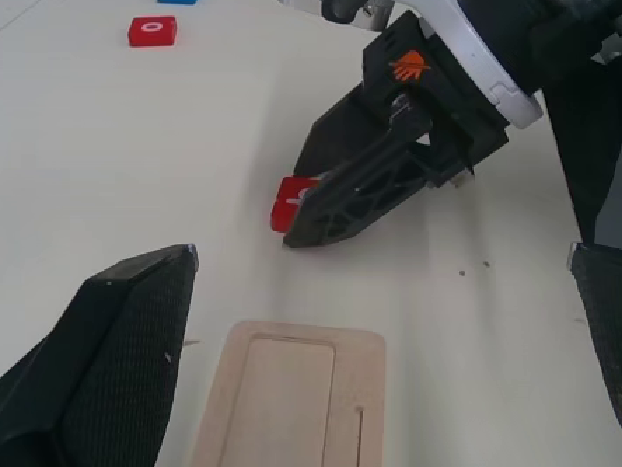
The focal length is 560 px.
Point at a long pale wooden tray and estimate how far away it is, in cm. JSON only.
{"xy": [287, 455], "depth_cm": 18.9}
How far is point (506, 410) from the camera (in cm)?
20.5
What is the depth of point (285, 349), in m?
0.22
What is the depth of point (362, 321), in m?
0.23
